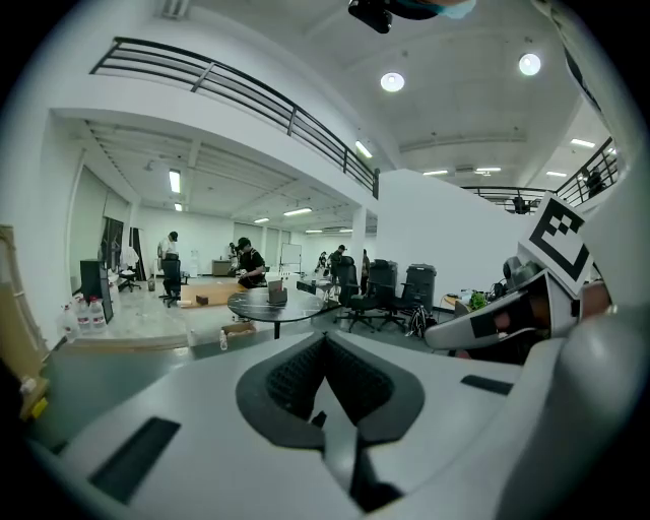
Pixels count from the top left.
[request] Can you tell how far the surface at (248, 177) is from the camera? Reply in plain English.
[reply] I'd say 2.88 metres.
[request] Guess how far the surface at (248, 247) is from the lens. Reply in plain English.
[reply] The depth is 2.45 metres.
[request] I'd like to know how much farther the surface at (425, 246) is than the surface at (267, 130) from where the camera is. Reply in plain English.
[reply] Roughly 1.94 metres farther from the camera.
